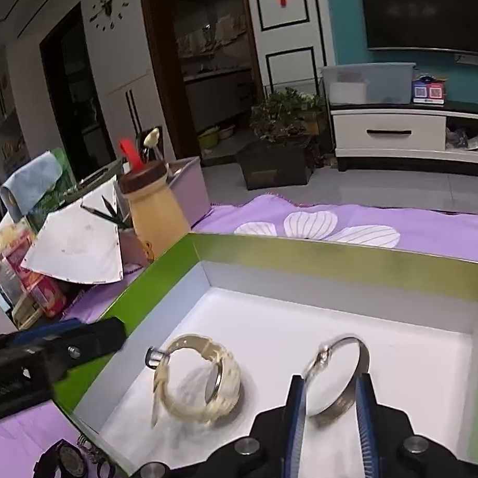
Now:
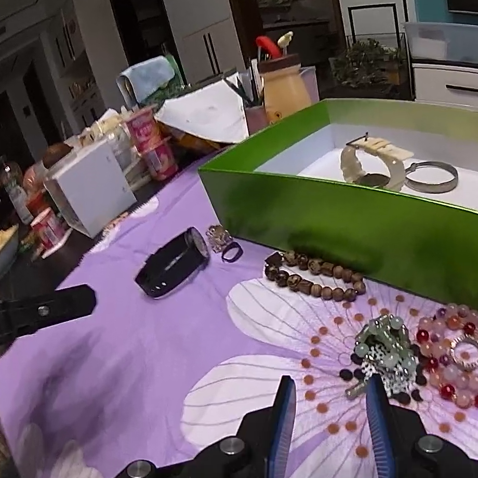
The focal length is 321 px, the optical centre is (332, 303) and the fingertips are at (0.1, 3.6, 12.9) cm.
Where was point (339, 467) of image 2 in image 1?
out of view
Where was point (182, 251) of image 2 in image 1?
[60, 470]
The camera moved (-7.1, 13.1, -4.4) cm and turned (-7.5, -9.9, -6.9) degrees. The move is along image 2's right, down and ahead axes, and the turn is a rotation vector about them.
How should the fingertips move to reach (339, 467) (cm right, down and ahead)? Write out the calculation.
In image 1: out of view, so can't triangulate
Estimated depth ≈ 14.4 cm
Right of the camera ≈ 0.3 cm
Down from the camera ≈ 8.1 cm
From the fingertips = (right, down, depth) - fingertips = (0.3, 8.1, 14.4) - (0.1, 3.6, 12.9) = (0.2, 4.5, 1.5) cm
Between the fingers? no
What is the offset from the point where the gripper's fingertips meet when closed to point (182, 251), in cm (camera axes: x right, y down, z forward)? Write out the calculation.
In image 1: (60, 470)
Lens distortion: too large to triangulate
Estimated depth ≈ 24.6 cm
Right of the camera ≈ -12.6 cm
Down from the camera ≈ -4.4 cm
From the fingertips = (right, down, depth) - fingertips = (-12.6, -4.4, 24.6) - (0.1, 3.6, 12.9) = (-12.7, -8.0, 11.7) cm
Between the fingers? no
